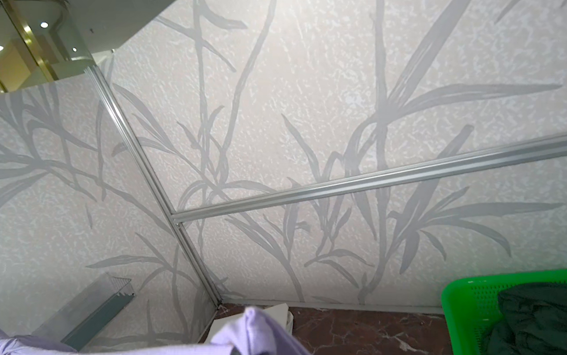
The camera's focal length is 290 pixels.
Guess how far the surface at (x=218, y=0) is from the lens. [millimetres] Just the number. 702
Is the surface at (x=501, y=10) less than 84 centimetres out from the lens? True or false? True.
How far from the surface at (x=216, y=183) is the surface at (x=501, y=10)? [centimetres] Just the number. 76.3
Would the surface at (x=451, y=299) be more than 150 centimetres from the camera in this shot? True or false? False.
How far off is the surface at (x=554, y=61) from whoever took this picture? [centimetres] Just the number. 57.7
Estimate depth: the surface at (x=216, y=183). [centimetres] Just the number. 96.2
